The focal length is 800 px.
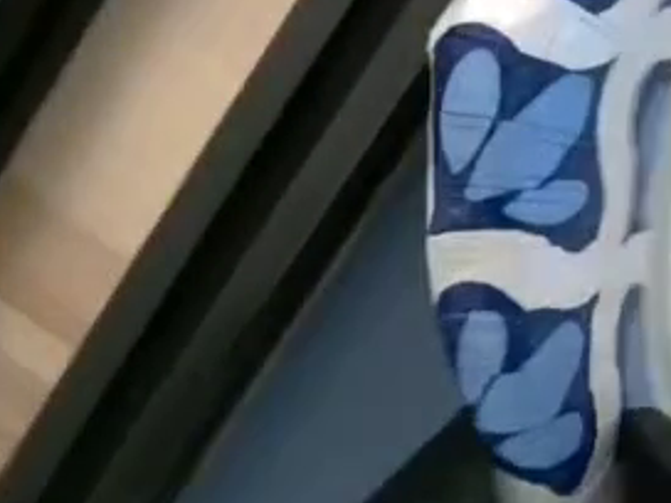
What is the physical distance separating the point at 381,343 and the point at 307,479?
0.029 metres

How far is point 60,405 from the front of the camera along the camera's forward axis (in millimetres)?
152

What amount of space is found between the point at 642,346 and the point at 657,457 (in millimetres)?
31

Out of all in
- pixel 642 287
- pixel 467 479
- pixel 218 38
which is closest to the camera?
pixel 467 479

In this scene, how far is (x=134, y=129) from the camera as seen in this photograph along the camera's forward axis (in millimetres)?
147

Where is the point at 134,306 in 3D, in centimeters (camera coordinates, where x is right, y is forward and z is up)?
(-3.4, 14.8, -1.0)

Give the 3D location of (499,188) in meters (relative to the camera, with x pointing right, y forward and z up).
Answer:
(0.019, 0.092, 0.007)

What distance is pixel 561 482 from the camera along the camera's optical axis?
0.092 m

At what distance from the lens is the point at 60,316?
15.2 cm

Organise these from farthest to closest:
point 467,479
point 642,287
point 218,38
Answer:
point 218,38 → point 642,287 → point 467,479

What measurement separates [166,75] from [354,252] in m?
0.044

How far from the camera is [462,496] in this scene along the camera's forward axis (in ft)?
0.250

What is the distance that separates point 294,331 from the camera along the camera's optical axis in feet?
0.478

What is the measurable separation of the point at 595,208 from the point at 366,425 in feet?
0.222

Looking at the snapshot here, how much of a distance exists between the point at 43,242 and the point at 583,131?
99 millimetres

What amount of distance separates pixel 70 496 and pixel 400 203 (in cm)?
8.2

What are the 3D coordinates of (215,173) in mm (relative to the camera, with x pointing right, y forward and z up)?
(-20, 144, 13)

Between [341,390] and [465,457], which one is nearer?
[465,457]

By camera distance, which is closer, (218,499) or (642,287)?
(642,287)

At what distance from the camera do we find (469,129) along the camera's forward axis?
0.298ft

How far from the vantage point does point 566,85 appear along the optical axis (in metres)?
0.091

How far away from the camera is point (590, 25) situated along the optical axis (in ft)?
0.299

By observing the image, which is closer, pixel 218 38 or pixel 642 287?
pixel 642 287
